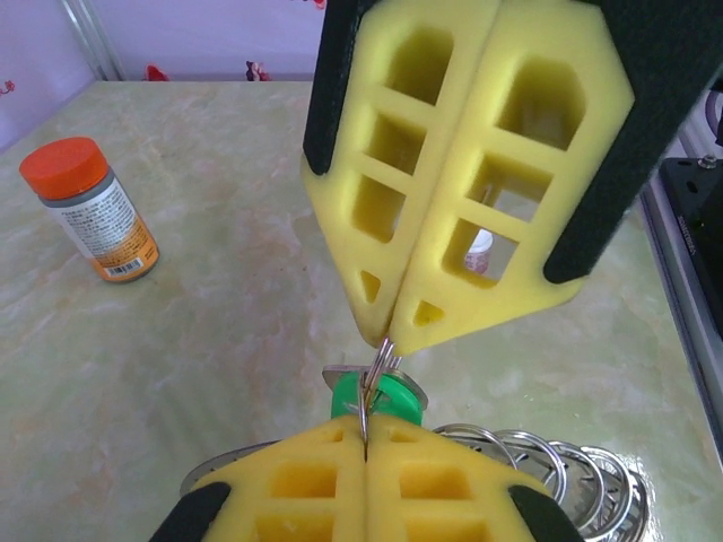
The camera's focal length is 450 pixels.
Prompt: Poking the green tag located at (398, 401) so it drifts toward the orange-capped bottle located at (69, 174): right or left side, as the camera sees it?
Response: right

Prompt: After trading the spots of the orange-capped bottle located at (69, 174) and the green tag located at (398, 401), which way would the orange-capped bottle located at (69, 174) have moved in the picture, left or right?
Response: right

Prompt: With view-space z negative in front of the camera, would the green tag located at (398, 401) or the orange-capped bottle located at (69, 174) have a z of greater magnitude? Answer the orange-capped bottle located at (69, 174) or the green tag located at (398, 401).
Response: the orange-capped bottle

